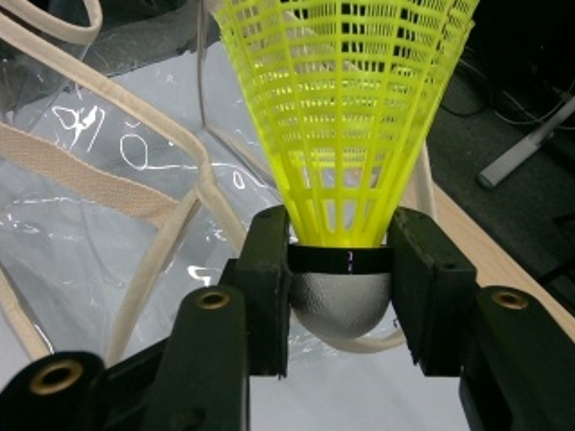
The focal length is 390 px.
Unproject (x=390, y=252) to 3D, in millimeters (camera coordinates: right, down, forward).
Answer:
(24, 9, 91)

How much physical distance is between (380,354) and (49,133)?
1.155ft

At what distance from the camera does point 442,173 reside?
1292mm

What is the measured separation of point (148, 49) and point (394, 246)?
45.8cm

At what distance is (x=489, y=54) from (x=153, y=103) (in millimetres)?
1620

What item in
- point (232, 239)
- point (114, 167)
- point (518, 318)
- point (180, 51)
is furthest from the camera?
point (180, 51)

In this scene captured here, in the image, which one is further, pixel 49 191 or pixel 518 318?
pixel 49 191

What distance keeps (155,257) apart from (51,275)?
0.18 metres

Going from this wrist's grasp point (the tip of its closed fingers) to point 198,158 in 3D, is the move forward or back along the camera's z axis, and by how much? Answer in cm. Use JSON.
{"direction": "forward", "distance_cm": 8.0}

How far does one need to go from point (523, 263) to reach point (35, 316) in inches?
49.80

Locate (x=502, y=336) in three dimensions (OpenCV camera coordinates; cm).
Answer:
(3.3, 1.9, 5.9)

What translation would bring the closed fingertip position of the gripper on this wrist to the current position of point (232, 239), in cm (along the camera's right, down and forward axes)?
(-3.6, 0.3, 4.6)

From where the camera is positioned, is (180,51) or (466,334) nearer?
(466,334)

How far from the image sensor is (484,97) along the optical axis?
1.53 m

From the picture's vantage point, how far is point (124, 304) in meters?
0.20

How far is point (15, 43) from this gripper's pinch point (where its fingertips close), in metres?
0.19

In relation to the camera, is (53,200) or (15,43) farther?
(53,200)

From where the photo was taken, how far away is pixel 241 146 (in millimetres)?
415

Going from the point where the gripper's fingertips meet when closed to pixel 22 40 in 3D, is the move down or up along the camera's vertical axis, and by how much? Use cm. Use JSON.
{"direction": "up", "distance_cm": 9.2}

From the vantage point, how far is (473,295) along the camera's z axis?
70 millimetres

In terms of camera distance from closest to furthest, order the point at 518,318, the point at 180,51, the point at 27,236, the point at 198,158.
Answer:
1. the point at 518,318
2. the point at 198,158
3. the point at 27,236
4. the point at 180,51

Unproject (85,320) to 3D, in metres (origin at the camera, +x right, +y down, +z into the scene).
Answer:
(-0.156, 0.081, 0.308)

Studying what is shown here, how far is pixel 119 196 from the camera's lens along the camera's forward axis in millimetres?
212

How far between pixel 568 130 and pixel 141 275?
5.989 feet

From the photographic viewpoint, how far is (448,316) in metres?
0.07

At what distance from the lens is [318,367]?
32.0 cm

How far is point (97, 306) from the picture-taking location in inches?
12.40
